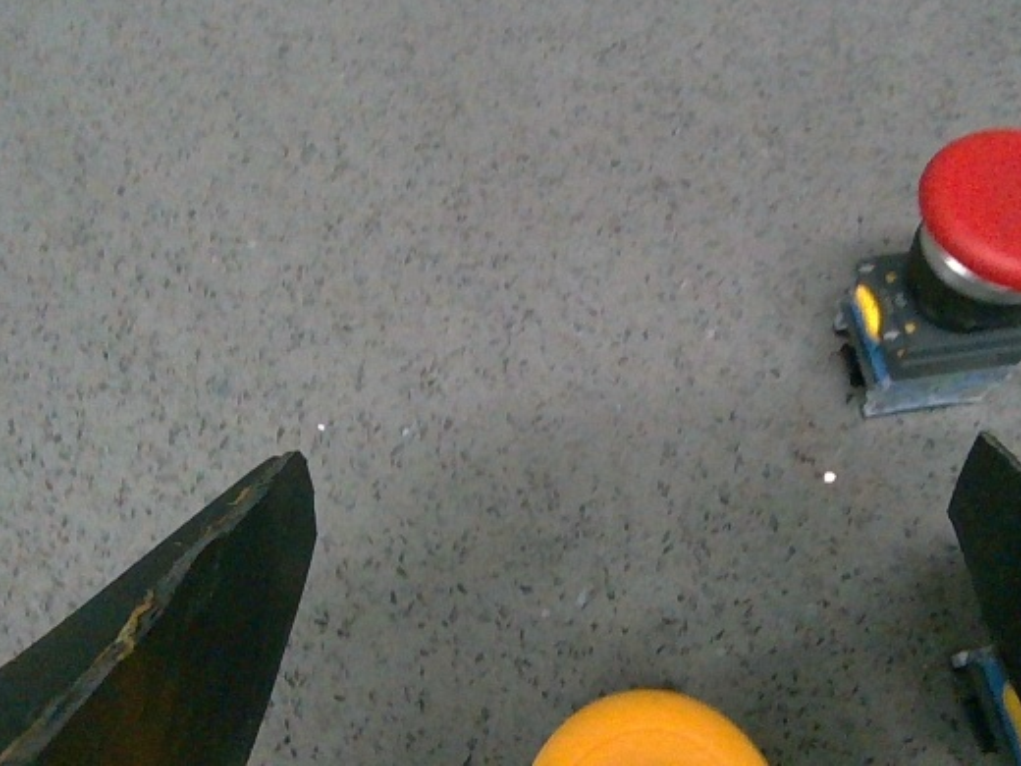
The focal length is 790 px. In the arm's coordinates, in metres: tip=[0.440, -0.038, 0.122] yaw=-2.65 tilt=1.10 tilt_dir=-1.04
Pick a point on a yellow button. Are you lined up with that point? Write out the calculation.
Yellow button: pixel (635, 727)
Where the gripper would land, going straight down: (610, 626)
Error right in the picture ≈ 0.001 m
Error up in the picture ≈ -0.027 m
Picture right, in the arm's axes = (cos(yaw), sin(yaw)) = (cos(-2.65), sin(-2.65)) = (-0.882, -0.472)
Picture up, in the arm's axes = (-sin(yaw), cos(yaw)) = (0.472, -0.882)
Move = error right × picture right + error up × picture up = 0.001 × (-0.882, -0.472) + (-0.027) × (0.472, -0.882) = (-0.014, 0.023) m
Goal = tip + move = (0.440, -0.038) + (-0.014, 0.023) = (0.426, -0.015) m
Distance to move = √((-0.014)² + 0.023²) = 0.027 m
Lined up (within 0.02 m)? 0.027 ≥ 0.02, so no
